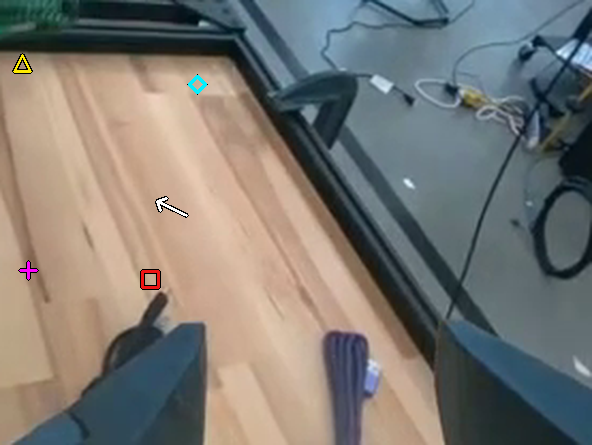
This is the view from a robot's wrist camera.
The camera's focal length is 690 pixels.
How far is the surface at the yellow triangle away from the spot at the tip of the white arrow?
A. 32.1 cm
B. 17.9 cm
B. 17.9 cm
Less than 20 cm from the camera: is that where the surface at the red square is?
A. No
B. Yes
A. No
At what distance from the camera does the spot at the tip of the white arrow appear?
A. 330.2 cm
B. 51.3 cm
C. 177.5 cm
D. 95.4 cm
B. 51.3 cm
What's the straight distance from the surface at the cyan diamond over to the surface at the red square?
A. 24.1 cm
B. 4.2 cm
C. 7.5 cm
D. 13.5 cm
A. 24.1 cm
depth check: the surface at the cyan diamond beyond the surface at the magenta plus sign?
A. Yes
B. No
A. Yes
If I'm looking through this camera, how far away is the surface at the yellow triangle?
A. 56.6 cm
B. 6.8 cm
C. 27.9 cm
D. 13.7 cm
A. 56.6 cm
